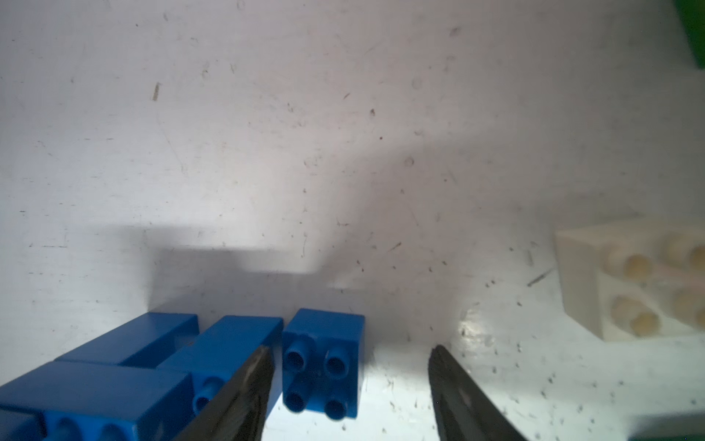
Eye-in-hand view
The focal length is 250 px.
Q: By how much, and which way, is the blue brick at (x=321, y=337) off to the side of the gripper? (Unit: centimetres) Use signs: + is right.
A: -1.2
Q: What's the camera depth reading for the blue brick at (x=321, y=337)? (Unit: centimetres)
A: 9.7
